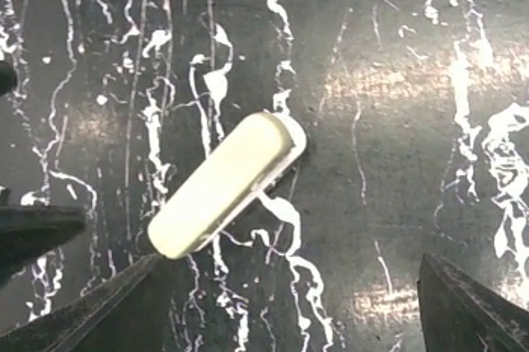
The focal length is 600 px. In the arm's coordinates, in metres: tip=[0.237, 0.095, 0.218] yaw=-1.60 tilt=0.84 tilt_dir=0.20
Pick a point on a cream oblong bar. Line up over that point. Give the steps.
Cream oblong bar: pixel (265, 142)
Where the gripper would land: (383, 210)
Error right in the image ≈ -0.056 m
Error up in the image ≈ 0.038 m
Image right, in the arm's axes = (cos(yaw), sin(yaw)) = (cos(-1.60), sin(-1.60)) = (-0.029, -1.000)
Image up, in the arm's axes = (-sin(yaw), cos(yaw)) = (1.000, -0.029)
Move = error right × image right + error up × image up = -0.056 × (-0.029, -1.000) + 0.038 × (1.000, -0.029) = (0.040, 0.055) m
New position = tip + move = (0.237, 0.095) + (0.040, 0.055) = (0.277, 0.150) m
Distance to move = √(0.040² + 0.055²) = 0.068 m
Lined up already (within 0.02 m)? 0.068 ≥ 0.02, so no
